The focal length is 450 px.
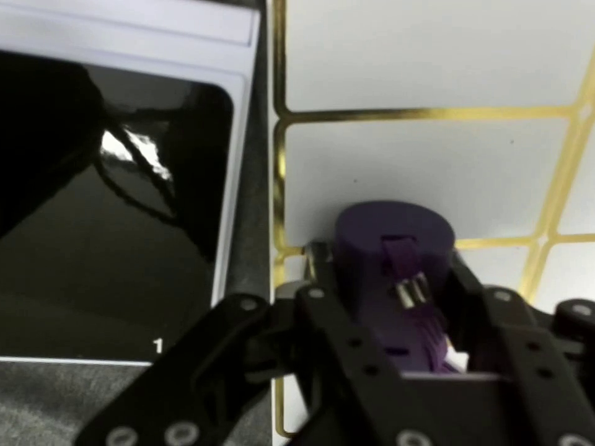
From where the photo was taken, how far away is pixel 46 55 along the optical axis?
125 millimetres

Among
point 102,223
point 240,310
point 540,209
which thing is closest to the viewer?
point 240,310

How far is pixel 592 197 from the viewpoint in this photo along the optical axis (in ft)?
0.563

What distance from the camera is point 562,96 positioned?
15.0 centimetres

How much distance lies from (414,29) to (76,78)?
0.099 metres

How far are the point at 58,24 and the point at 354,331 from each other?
11.1cm

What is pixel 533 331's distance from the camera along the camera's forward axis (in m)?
0.101

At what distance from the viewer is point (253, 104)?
140mm

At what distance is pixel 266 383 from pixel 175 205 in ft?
0.216

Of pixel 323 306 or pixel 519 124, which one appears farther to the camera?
pixel 519 124

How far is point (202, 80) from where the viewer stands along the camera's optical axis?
13.4 cm

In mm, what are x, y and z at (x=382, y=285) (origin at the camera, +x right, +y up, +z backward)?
(26, -19, -137)

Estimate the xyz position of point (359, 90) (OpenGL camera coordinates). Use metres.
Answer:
(0.019, 0.041, -0.142)

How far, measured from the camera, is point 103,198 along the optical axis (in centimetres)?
14.7

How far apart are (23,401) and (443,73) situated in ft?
0.671

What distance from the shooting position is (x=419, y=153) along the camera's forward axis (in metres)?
0.155

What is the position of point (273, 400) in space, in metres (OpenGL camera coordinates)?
(-0.011, -0.081, -0.206)

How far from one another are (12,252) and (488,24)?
0.550 feet

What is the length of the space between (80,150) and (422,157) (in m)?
0.110

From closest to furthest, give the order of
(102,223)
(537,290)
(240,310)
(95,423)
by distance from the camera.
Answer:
(95,423)
(240,310)
(102,223)
(537,290)

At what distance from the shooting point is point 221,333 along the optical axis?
0.106m

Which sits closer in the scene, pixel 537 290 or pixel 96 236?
pixel 96 236

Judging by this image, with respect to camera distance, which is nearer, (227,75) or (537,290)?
(227,75)
